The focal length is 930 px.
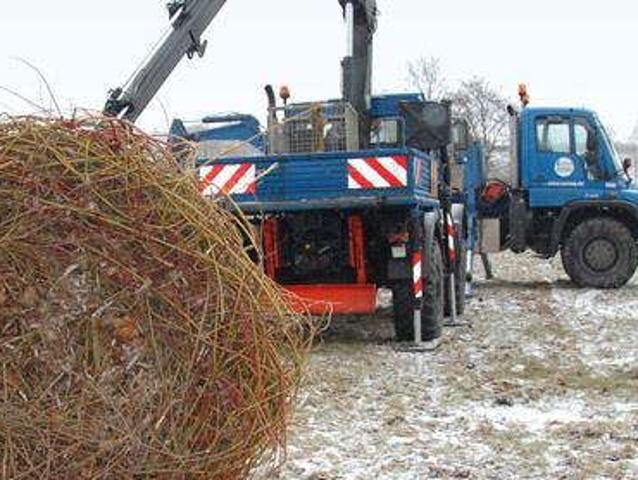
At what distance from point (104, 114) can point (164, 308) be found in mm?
700

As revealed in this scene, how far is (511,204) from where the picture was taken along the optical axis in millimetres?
14866

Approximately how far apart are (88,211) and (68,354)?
48 cm

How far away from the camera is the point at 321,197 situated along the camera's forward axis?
340 inches

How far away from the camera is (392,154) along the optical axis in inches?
340

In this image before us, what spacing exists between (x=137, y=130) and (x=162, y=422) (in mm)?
1008

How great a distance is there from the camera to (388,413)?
6583 millimetres

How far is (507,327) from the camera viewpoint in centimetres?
1091

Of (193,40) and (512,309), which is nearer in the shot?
(193,40)

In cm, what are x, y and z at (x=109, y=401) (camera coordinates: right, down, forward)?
(-68, 53, 296)

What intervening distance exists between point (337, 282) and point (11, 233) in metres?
6.44

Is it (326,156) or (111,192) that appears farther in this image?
(326,156)

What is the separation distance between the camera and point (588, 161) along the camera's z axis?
14.8m

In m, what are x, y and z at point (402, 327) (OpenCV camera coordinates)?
(0.82, 0.88, 9.52)

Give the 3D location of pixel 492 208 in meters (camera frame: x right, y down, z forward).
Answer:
(2.66, -0.50, 15.14)

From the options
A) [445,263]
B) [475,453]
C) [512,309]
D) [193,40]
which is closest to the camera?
[475,453]

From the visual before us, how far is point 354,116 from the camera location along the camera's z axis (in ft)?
35.8

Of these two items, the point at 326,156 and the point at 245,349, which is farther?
the point at 326,156

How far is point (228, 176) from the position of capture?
8485mm

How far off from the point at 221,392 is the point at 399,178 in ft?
18.6

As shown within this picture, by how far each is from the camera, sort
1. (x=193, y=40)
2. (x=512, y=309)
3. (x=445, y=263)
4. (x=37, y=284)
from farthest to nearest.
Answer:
(x=512, y=309) > (x=445, y=263) > (x=193, y=40) > (x=37, y=284)

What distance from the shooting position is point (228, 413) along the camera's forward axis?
10.4ft

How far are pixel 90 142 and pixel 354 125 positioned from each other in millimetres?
7968
